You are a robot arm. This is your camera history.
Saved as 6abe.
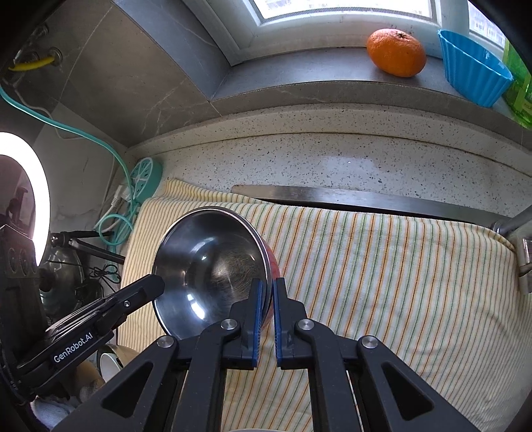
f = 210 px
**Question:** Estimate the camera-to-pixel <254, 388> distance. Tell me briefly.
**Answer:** Estimated at 18 cm.

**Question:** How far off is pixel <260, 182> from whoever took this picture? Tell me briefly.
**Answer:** I'd estimate 29 cm.

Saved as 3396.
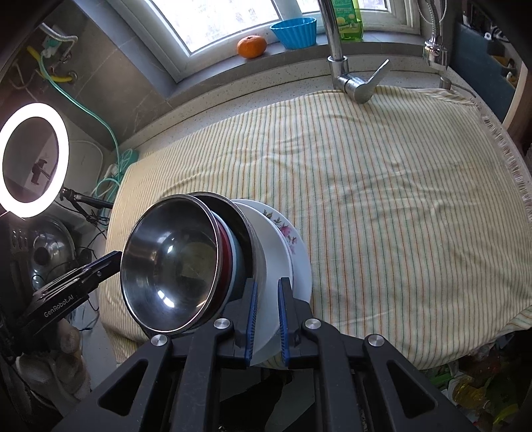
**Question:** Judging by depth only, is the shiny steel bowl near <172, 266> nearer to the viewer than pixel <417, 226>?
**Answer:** yes

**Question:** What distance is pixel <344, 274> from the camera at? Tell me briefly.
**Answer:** Roughly 21 cm from the viewpoint.

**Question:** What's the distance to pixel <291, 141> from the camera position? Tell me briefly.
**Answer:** Looks like 29 cm.

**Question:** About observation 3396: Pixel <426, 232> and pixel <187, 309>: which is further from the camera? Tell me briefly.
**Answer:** Pixel <426, 232>, it's more distant.

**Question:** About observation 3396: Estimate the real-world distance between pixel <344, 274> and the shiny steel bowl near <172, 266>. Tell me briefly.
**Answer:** I'd say 17 cm.

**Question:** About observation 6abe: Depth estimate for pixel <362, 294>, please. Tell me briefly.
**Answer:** It's 17 cm away.

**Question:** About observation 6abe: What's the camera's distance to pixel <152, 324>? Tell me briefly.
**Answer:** It's roughly 25 cm from the lens.

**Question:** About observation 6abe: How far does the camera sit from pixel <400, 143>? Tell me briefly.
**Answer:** 22 cm or so.

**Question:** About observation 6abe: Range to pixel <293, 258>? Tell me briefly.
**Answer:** 21 cm or so.

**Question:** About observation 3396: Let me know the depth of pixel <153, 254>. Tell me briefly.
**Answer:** 16 cm, roughly.

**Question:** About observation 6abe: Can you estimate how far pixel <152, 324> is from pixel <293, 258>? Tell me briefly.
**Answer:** Approximately 24 cm.

